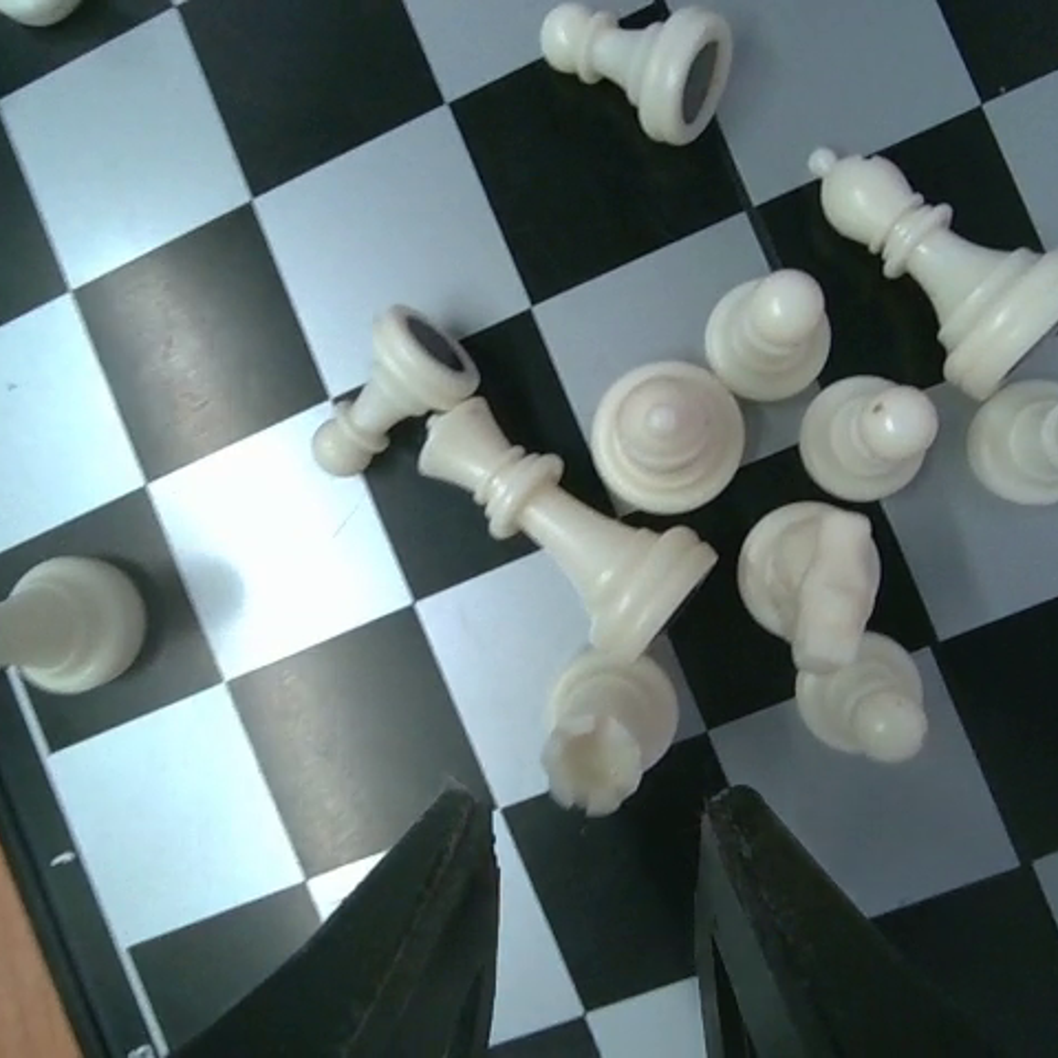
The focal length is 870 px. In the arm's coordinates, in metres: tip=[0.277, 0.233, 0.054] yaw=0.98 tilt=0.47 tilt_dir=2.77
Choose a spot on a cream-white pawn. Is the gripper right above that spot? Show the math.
Cream-white pawn: at (668, 65)
Going straight down, the gripper lands at: (594, 833)
Gap right in the picture ≈ 0.008 m
Gap up in the picture ≈ 0.089 m
Picture right, in the arm's axes = (cos(yaw), sin(yaw)) = (cos(0.98), sin(0.98)) = (0.557, 0.830)
Picture up, in the arm's axes = (-sin(yaw), cos(yaw)) = (-0.830, 0.557)
Move = gap right × picture right + gap up × picture up = 0.008 × (0.557, 0.830) + 0.089 × (-0.830, 0.557) = (-0.069, 0.056) m
Goal = tip + move = (0.277, 0.233) + (-0.069, 0.056) = (0.208, 0.289) m
Distance to move = √((-0.069)² + 0.056²) = 0.089 m
Lined up (within 0.02 m)? 0.089 ≥ 0.02, so no
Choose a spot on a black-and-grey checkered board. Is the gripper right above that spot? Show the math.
Black-and-grey checkered board: at (155, 210)
Going straight down, the gripper lands at: (594, 833)
Gap right in the picture ≈ -0.068 m
Gap up in the picture ≈ 0.081 m
Picture right, in the arm's axes = (cos(yaw), sin(yaw)) = (cos(0.98), sin(0.98)) = (0.557, 0.830)
Picture up, in the arm's axes = (-sin(yaw), cos(yaw)) = (-0.830, 0.557)
Move = gap right × picture right + gap up × picture up = -0.068 × (0.557, 0.830) + 0.081 × (-0.830, 0.557) = (-0.105, -0.011) m
Goal = tip + move = (0.277, 0.233) + (-0.105, -0.011) = (0.172, 0.222) m
Distance to move = √((-0.105)² + (-0.011)²) = 0.106 m
Lined up (within 0.02 m)? 0.106 ≥ 0.02, so no
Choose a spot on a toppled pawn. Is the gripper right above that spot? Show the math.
Toppled pawn: at (871, 428)
Going straight down, the gripper lands at: (594, 833)
Gap right in the picture ≈ 0.030 m
Gap up in the picture ≈ 0.045 m
Picture right, in the arm's axes = (cos(yaw), sin(yaw)) = (cos(0.98), sin(0.98)) = (0.557, 0.830)
Picture up, in the arm's axes = (-sin(yaw), cos(yaw)) = (-0.830, 0.557)
Move = gap right × picture right + gap up × picture up = 0.030 × (0.557, 0.830) + 0.045 × (-0.830, 0.557) = (-0.021, 0.050) m
Goal = tip + move = (0.277, 0.233) + (-0.021, 0.050) = (0.256, 0.283) m
Distance to move = √((-0.021)² + 0.050²) = 0.054 m
Lined up (within 0.02 m)? 0.054 ≥ 0.02, so no
